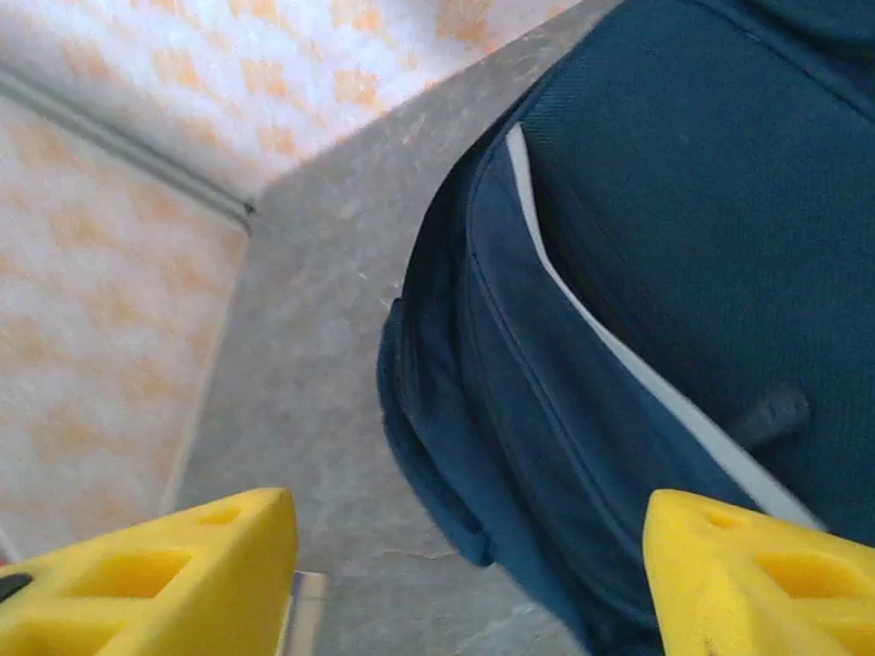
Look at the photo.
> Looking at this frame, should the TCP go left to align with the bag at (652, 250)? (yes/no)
no
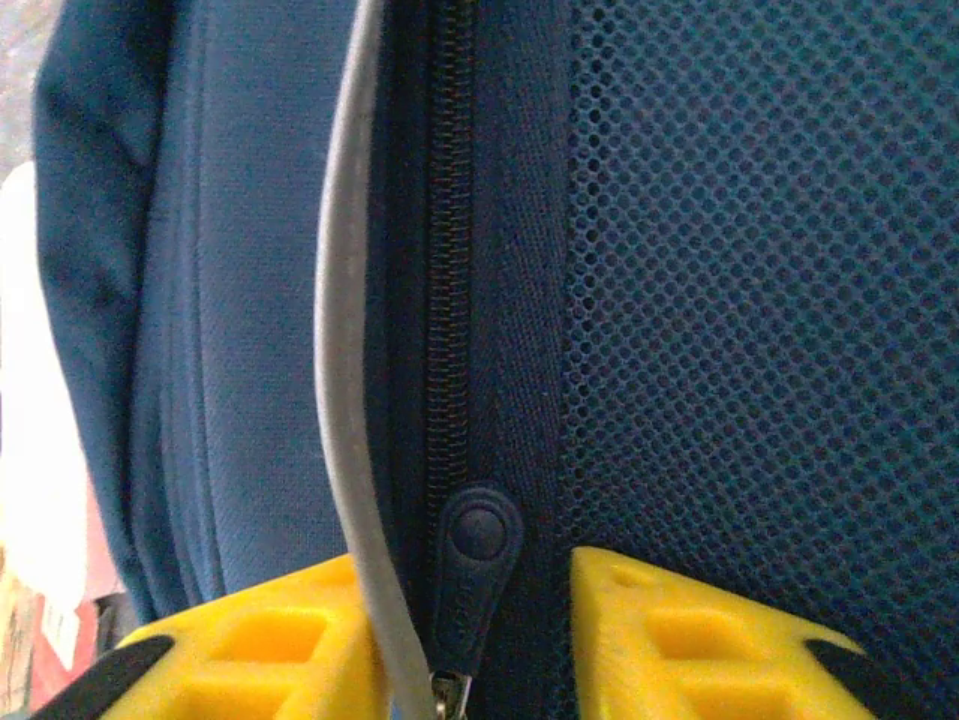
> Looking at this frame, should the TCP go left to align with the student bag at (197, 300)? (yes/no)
yes
